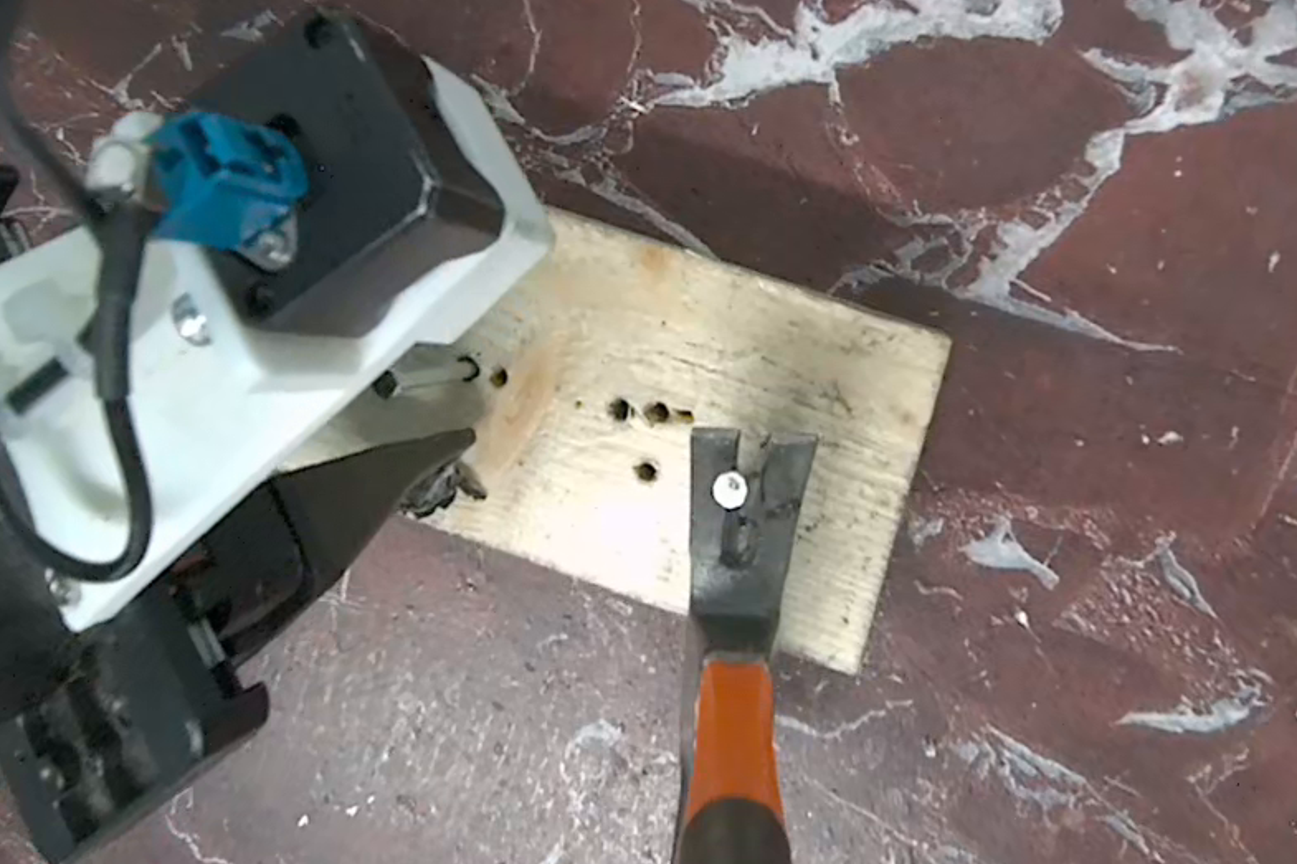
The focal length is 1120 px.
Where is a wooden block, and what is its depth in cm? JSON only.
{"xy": [633, 321], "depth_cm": 27.1}
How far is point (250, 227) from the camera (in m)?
0.137
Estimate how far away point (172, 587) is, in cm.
17.5
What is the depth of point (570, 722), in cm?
31.3
